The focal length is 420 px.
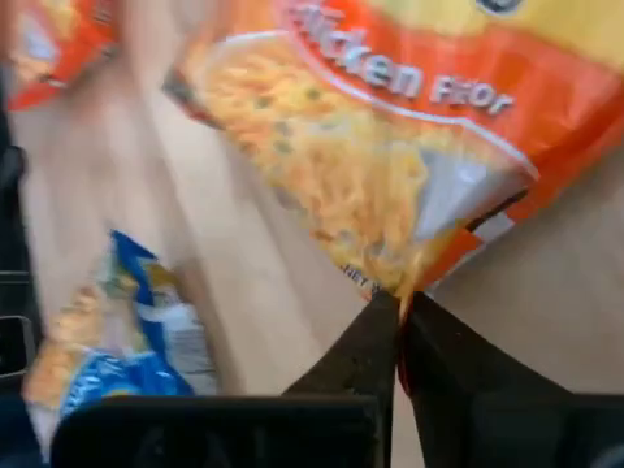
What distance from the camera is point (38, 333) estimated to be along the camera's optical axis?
31.3 cm

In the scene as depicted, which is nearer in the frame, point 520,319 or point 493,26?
point 493,26

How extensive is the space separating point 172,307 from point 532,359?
0.142 metres

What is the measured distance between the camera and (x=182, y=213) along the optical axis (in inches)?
8.40

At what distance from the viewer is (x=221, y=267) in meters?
0.191

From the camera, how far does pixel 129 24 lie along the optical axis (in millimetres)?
267

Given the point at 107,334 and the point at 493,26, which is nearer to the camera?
the point at 493,26

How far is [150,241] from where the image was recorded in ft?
0.763

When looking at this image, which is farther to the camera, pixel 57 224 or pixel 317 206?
pixel 57 224

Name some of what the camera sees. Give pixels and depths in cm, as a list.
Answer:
- orange-yellow Maruchan packet (455, 143): 8.6 cm

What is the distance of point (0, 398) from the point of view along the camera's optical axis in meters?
0.306

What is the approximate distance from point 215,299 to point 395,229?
0.120 metres

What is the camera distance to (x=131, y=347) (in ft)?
0.590

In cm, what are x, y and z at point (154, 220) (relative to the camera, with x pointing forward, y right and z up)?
(23.2, -8.3, 0.7)

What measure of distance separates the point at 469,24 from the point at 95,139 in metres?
0.268

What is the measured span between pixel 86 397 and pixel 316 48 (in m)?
0.186

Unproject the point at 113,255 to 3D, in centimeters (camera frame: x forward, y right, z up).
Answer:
(19.2, -8.6, -0.9)

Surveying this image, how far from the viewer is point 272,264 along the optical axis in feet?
0.555
